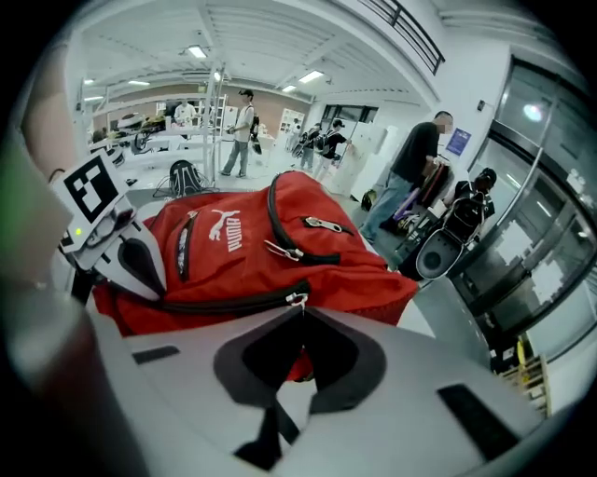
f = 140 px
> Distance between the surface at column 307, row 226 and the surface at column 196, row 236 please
Roughly 0.167 m
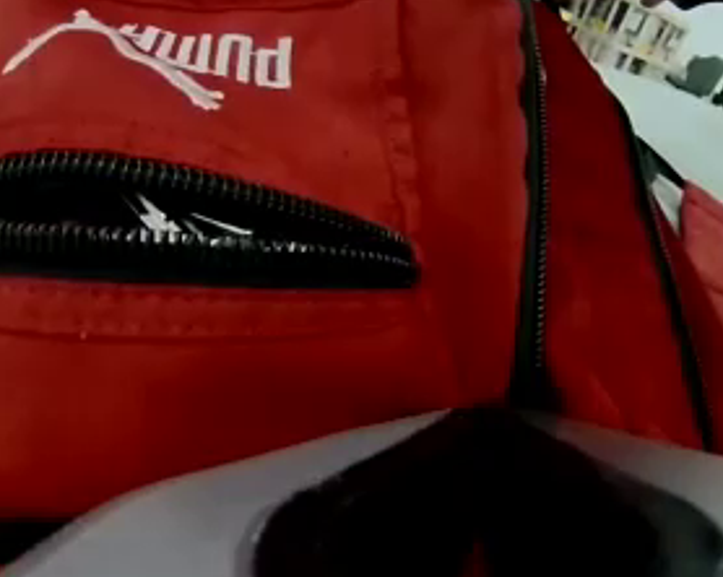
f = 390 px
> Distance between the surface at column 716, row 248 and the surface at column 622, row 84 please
Roughly 0.411 m
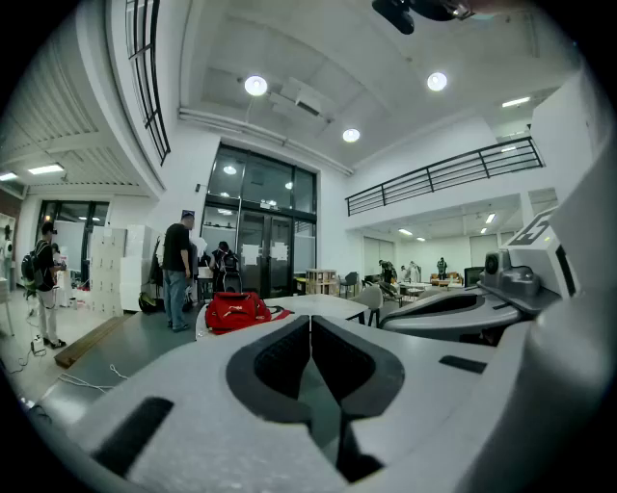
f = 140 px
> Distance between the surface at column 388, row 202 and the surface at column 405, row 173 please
Roughly 1.077 m
